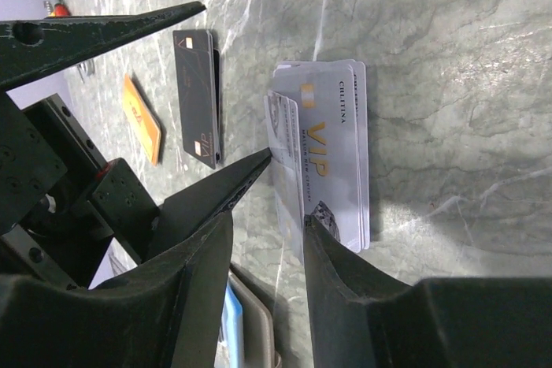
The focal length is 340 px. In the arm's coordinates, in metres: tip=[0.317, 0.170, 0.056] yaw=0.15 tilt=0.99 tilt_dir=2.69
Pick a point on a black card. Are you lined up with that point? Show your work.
Black card: pixel (193, 41)
Going straight down, the gripper lands at: (328, 196)
Offset right in the image ≈ -0.131 m
Offset up in the image ≈ 0.073 m
Image right, in the arm's axes = (cos(yaw), sin(yaw)) = (cos(0.15), sin(0.15)) = (0.989, 0.149)
Image up, in the arm's axes = (-sin(yaw), cos(yaw)) = (-0.149, 0.989)
Move = offset right · image right + offset up · image up = -0.131 · (0.989, 0.149) + 0.073 · (-0.149, 0.989) = (-0.140, 0.053) m
Target = tip + move = (0.317, 0.170) + (-0.140, 0.053) = (0.177, 0.223) m
Length of the move = √((-0.140)² + 0.053²) = 0.150 m
Lined up (within 0.02 m)? 0.150 ≥ 0.02, so no
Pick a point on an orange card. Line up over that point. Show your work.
Orange card: pixel (139, 116)
Going straight down, the gripper lands at: (328, 196)
Offset right in the image ≈ -0.268 m
Offset up in the image ≈ 0.000 m
Image right, in the arm's axes = (cos(yaw), sin(yaw)) = (cos(0.15), sin(0.15)) = (0.989, 0.149)
Image up, in the arm's axes = (-sin(yaw), cos(yaw)) = (-0.149, 0.989)
Move = offset right · image right + offset up · image up = -0.268 · (0.989, 0.149) + 0.000 · (-0.149, 0.989) = (-0.265, -0.040) m
Target = tip + move = (0.317, 0.170) + (-0.265, -0.040) = (0.052, 0.130) m
Length of the move = √((-0.265)² + (-0.040)²) = 0.268 m
Lined up to begin with (within 0.02 m)? 0.268 ≥ 0.02, so no
